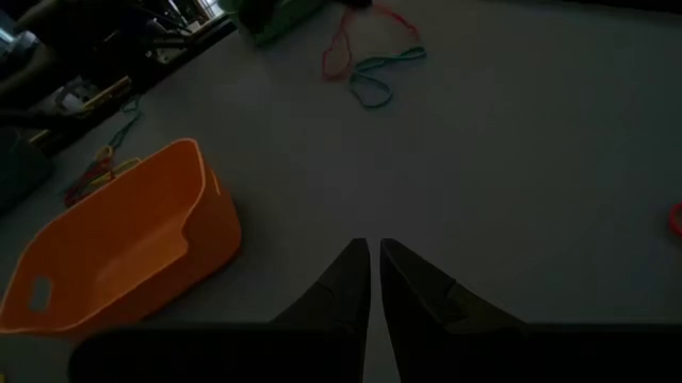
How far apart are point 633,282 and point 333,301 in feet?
0.509

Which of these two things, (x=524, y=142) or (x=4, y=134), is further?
(x=4, y=134)

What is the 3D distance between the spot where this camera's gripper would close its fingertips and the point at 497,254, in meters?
0.102

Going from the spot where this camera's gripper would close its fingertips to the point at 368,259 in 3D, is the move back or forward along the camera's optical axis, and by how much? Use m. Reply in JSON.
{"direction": "back", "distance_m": 0.022}

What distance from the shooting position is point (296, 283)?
219mm

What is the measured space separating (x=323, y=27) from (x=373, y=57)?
0.151m

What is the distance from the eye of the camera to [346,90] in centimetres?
34.9

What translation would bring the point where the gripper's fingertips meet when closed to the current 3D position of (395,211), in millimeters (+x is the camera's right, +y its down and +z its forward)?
(23, -7, 117)

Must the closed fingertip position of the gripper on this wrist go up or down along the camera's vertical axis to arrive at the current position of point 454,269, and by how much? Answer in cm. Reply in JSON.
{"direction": "down", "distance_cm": 2.2}

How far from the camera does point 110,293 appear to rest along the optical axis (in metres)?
0.280

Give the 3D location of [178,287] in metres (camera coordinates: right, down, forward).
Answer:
(-0.115, 0.065, 0.237)

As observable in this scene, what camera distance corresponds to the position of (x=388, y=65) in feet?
1.150

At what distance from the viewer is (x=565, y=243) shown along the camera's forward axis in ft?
0.563

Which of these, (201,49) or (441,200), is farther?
(201,49)

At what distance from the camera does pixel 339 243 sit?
22.7 centimetres

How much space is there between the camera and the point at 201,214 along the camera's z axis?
0.217 m

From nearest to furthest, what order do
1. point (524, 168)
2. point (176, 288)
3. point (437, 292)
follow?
point (437, 292) < point (524, 168) < point (176, 288)

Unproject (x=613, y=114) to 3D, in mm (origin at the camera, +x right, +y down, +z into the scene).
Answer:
(165, -49, 209)

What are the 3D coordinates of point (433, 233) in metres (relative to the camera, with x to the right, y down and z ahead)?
(0.053, 0.024, 0.204)

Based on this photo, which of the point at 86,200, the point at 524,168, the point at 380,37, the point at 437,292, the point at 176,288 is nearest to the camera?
the point at 437,292

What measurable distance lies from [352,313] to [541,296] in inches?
5.41

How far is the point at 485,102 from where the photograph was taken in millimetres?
259

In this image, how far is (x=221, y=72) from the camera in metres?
0.513

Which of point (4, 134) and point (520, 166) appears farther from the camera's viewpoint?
point (4, 134)

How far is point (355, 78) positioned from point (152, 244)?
0.250m

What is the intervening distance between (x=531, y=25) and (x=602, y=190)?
0.192 meters
